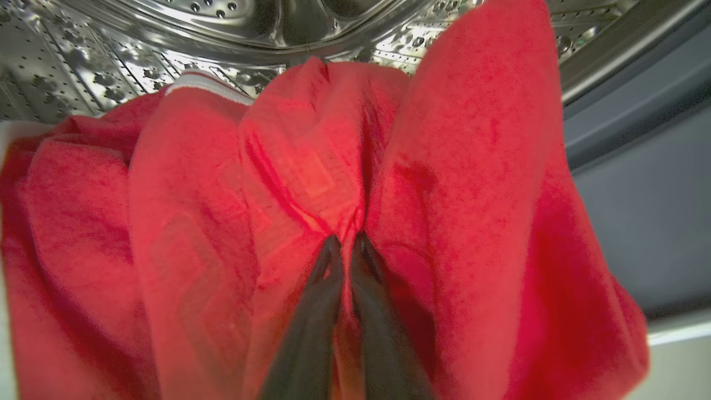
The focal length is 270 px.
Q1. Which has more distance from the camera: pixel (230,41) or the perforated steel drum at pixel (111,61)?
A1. pixel (230,41)

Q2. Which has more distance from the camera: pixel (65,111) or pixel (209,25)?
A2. pixel (209,25)

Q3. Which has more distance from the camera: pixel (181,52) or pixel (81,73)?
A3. pixel (181,52)

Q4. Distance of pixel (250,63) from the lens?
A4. 31.2cm

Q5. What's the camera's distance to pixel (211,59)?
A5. 29.1cm

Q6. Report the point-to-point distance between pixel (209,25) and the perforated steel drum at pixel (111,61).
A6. 9.9cm

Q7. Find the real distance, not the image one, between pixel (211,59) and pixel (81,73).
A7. 11.5cm

